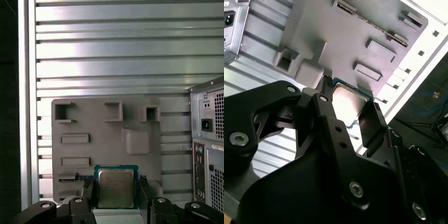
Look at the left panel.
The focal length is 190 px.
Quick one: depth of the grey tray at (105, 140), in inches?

In this image, the depth of the grey tray at (105, 140) is roughly 14.5 in.

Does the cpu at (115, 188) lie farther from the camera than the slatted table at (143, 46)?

no

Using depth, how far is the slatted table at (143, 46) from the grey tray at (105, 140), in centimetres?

The Euclidean distance from the slatted table at (143, 46) to the grey tray at (105, 140) measures 20.9 cm.

